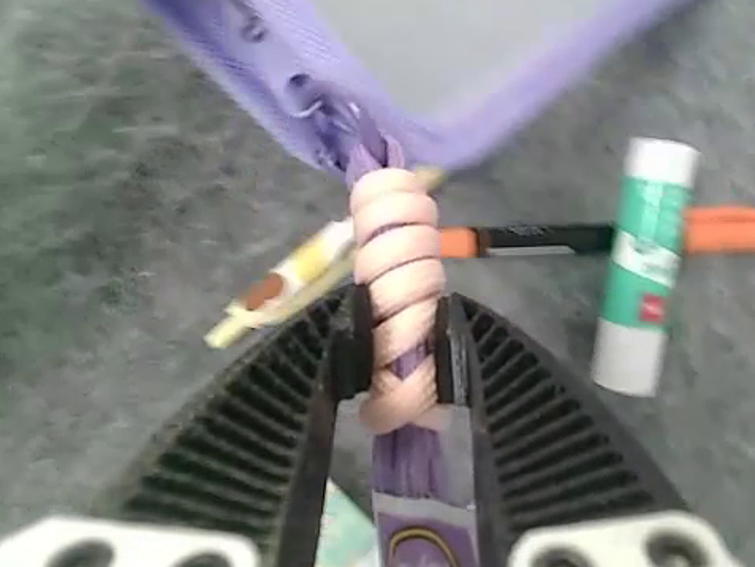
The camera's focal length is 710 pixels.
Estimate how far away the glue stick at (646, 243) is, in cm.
22.9
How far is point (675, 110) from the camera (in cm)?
27.7
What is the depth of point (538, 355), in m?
0.11
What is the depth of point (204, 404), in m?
0.10
